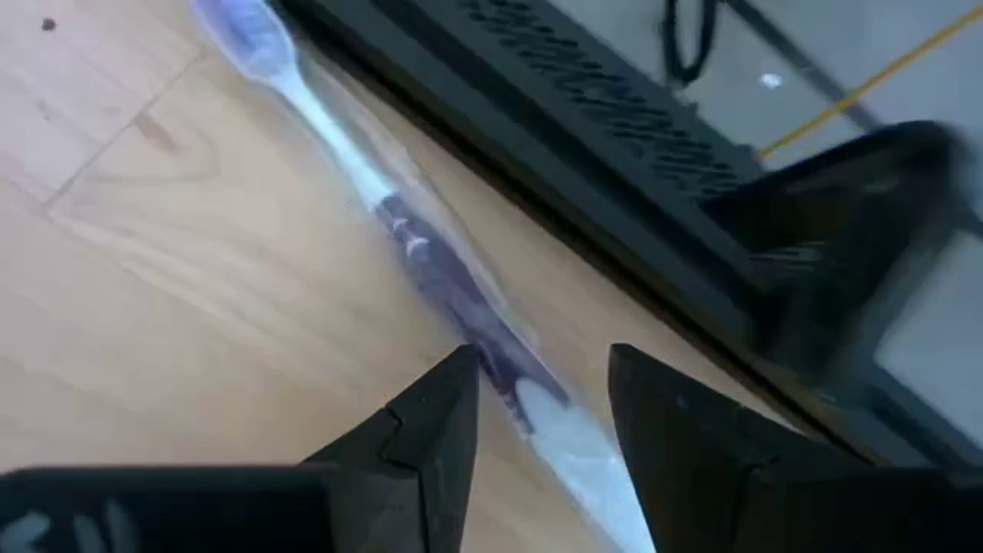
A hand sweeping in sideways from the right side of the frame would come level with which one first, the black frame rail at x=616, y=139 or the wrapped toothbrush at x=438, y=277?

the black frame rail

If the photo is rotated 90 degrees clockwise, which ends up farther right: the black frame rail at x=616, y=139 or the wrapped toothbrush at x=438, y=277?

the black frame rail

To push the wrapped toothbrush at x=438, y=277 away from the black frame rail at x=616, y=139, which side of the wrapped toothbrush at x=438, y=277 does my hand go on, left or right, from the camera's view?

right

